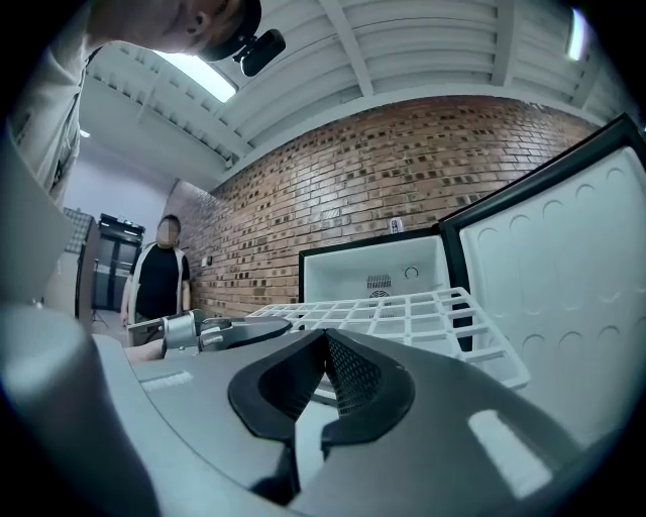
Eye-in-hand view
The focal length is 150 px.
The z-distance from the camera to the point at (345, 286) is 0.596 meters.
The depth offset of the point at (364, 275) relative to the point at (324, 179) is -0.372 meters.
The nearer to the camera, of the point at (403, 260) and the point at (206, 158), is the point at (403, 260).
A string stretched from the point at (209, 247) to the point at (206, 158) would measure 1.267 meters.
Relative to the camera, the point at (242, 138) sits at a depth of 1.528 meters.
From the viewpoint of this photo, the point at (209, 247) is 1.444 meters away.
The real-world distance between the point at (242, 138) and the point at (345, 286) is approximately 2.200 meters.
